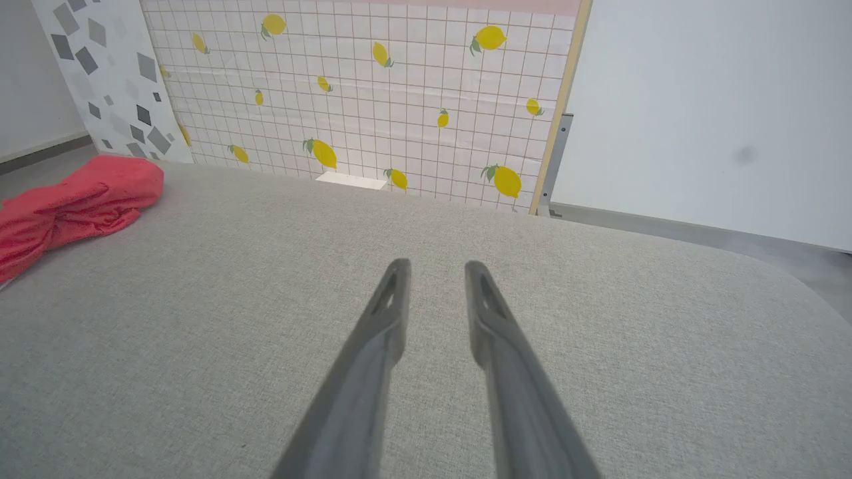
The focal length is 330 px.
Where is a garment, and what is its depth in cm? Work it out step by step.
Location: (66, 206)
Edge pixels: (60, 183), (86, 238)
Span in pixels = √((86 − 60)² + (238 − 183)²) = 61 px
Actual span ≈ 6.6 cm
Depth = focal length × actual span ÷ span in pixels = 330 × 6.6 ÷ 61 = 35.7 cm
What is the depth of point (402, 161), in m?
1.018
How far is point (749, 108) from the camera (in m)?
0.832
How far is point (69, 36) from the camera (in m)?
1.084
